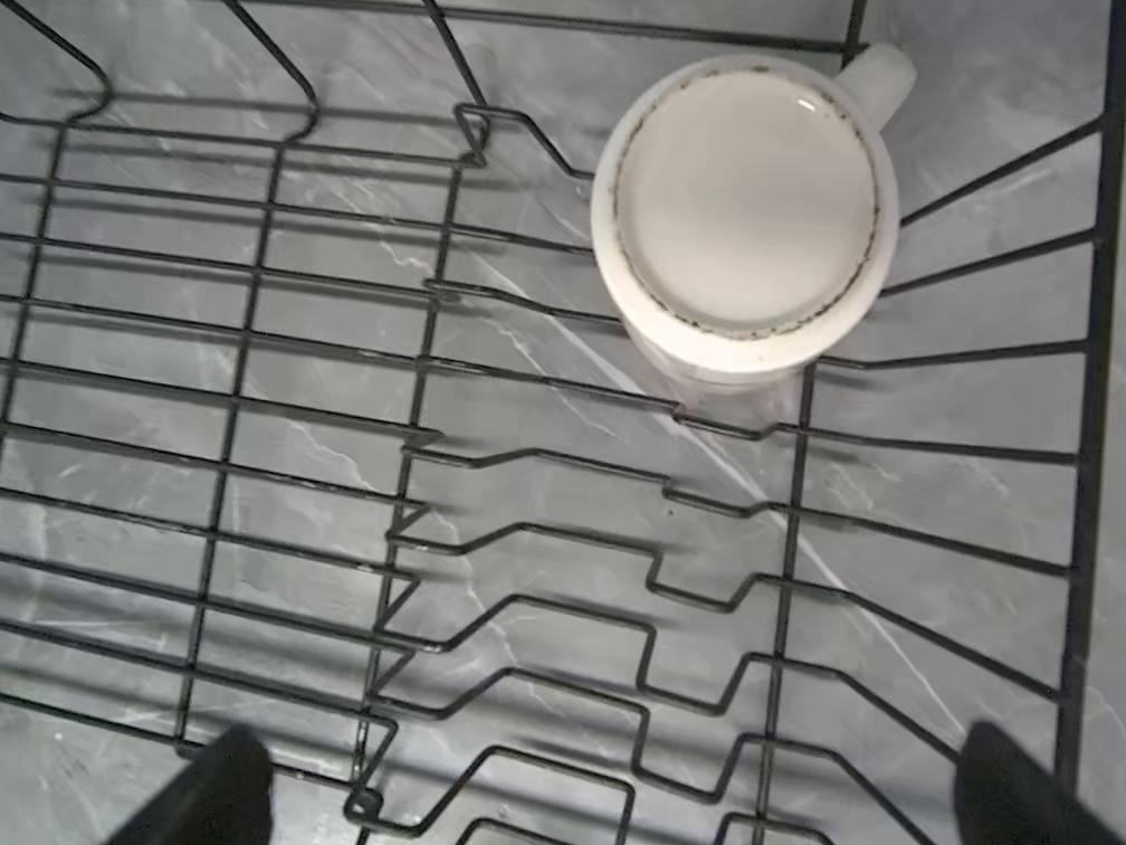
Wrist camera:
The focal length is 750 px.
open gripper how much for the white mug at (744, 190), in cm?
7.8 centimeters

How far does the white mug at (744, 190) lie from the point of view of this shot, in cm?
19.6 centimeters

